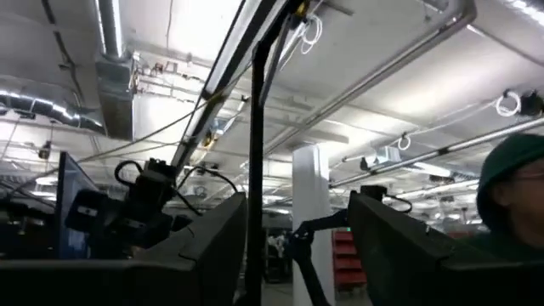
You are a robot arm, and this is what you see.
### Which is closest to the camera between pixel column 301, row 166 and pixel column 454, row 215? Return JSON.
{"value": "pixel column 301, row 166"}

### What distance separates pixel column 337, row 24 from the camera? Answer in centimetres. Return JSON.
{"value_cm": 174}

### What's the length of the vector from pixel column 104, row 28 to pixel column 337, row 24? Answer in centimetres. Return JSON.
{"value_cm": 144}

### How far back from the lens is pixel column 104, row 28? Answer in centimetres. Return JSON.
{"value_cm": 165}

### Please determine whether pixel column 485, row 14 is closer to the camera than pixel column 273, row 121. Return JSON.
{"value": true}

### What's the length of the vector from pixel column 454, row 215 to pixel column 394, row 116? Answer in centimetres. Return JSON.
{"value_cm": 256}

